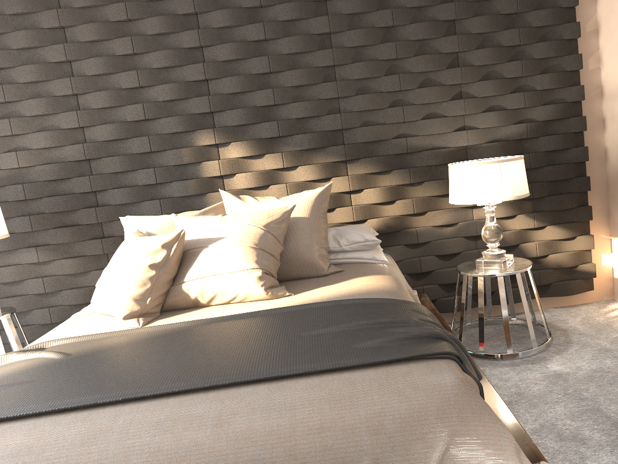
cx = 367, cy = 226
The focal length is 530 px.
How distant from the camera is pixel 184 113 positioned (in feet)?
10.9

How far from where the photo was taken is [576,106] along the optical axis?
11.5 ft

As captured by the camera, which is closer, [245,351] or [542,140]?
[245,351]

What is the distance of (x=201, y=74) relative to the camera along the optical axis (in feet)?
10.7

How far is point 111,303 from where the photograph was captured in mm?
2301

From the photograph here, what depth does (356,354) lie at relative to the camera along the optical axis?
1645mm

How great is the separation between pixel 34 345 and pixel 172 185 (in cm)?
149

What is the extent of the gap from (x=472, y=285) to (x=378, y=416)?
227cm

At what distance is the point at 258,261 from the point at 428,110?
1.63 m

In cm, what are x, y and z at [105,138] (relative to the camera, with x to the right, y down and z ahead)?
(-162, -54, 328)

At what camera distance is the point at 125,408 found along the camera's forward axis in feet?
4.99

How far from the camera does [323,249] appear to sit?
2812 mm

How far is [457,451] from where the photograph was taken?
138 cm

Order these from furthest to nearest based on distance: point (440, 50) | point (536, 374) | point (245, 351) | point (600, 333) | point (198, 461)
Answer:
point (440, 50)
point (600, 333)
point (536, 374)
point (245, 351)
point (198, 461)

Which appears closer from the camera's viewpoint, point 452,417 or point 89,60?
point 452,417

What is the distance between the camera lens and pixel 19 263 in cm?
336

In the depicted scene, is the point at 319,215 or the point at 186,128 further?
the point at 186,128

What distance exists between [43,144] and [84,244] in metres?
0.66

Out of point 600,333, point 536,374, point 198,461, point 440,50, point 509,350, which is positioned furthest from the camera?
point 440,50

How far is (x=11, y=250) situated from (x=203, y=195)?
1.25 meters

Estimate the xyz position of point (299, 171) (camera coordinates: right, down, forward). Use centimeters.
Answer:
(-44, -35, 341)

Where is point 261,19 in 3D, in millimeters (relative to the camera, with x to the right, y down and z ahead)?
(-655, -1288, 3297)

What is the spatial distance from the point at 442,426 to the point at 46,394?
119 centimetres
